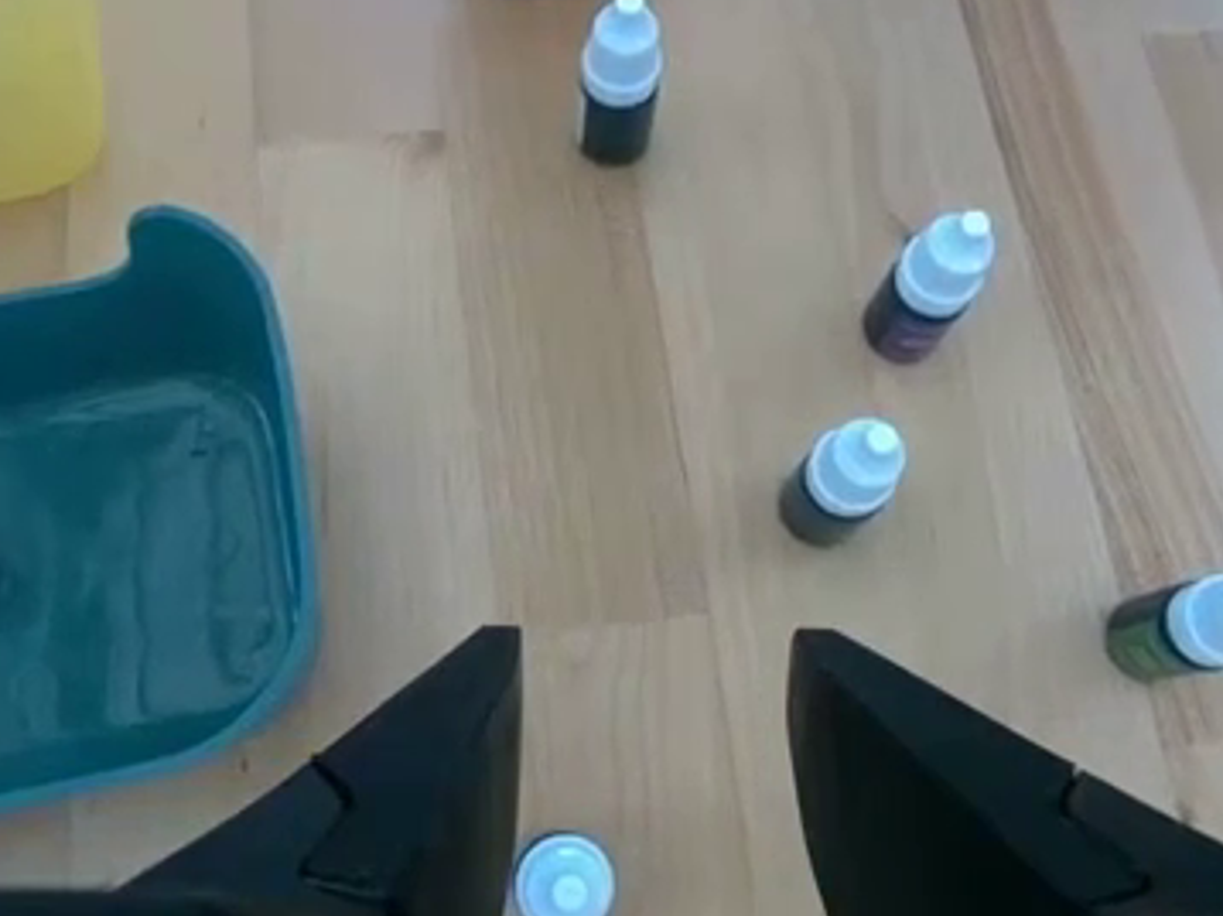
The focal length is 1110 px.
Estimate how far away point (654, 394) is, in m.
0.262
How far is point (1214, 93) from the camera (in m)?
0.290
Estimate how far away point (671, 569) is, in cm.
25.0
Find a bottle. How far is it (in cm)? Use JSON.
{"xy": [1211, 623], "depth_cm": 21.4}
